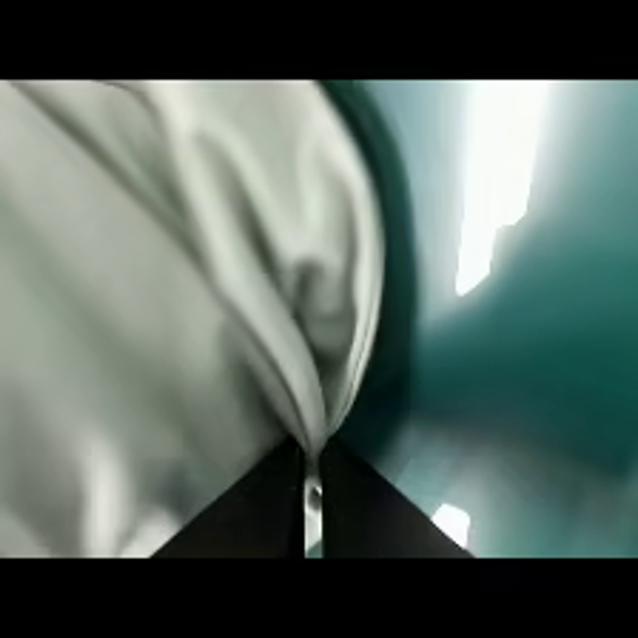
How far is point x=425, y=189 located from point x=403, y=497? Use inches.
It's about 2.4 in.

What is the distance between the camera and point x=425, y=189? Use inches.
The depth is 5.2 in.

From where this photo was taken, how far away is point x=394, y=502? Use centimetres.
Maybe 12.3 cm.

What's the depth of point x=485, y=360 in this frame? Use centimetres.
About 14.2 cm.

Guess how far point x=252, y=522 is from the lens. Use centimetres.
That's 11.5 cm.

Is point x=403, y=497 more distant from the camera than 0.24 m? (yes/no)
No.

